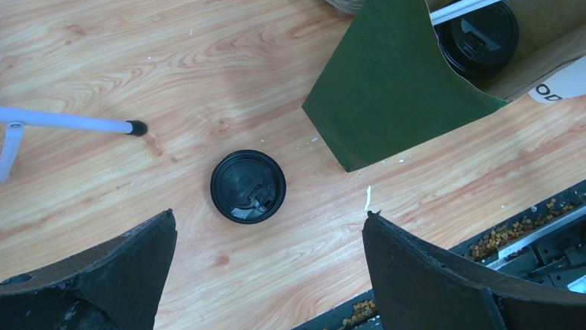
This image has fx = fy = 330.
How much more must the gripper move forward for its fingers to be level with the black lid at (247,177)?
7.1 inches in the pointing direction.
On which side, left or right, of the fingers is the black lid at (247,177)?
My answer: left.
